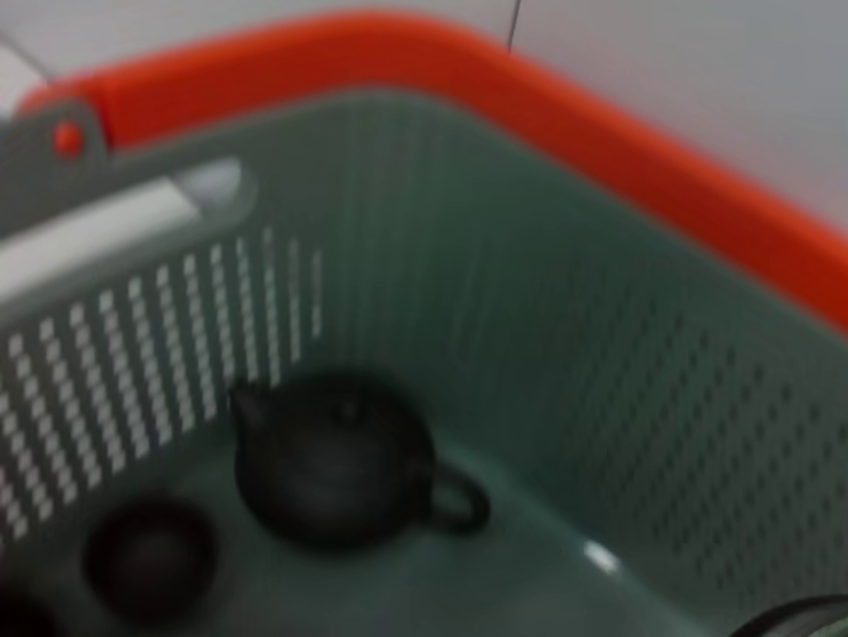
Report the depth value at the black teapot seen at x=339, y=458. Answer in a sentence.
The black teapot seen at x=339, y=458 is at a depth of 0.342 m.
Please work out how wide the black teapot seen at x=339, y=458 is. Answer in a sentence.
The width across the black teapot seen at x=339, y=458 works out to 0.080 m.
